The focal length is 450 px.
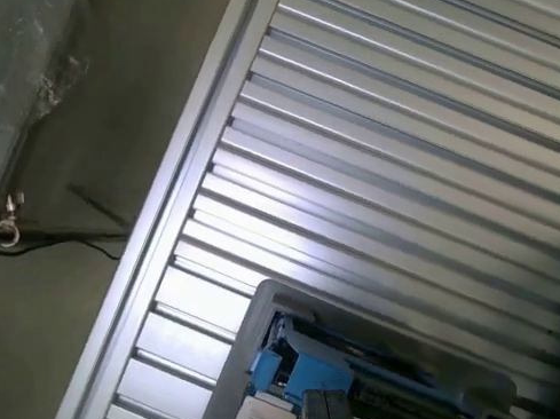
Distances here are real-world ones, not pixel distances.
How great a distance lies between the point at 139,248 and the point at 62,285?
0.99 metres

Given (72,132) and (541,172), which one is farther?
(72,132)

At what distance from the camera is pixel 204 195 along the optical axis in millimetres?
362

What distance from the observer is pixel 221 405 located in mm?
338

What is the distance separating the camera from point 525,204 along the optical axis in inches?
13.76

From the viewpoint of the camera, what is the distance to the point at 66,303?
120.8 centimetres

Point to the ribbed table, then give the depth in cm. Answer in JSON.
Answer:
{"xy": [404, 156], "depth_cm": 35.7}

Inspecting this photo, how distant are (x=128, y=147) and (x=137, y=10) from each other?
0.38m

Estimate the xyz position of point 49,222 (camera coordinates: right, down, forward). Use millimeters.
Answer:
(-619, 36, 1219)

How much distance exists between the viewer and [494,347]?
34.1 cm

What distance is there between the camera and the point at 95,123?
1.24 metres

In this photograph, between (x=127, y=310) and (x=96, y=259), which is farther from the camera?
(x=96, y=259)

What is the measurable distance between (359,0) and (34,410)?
1.29 metres

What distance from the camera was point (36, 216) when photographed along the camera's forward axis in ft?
4.01

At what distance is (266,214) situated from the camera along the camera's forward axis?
0.36 metres

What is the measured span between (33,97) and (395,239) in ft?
3.45

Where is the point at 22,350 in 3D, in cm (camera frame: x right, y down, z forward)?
(-69.3, 38.1, 120.0)
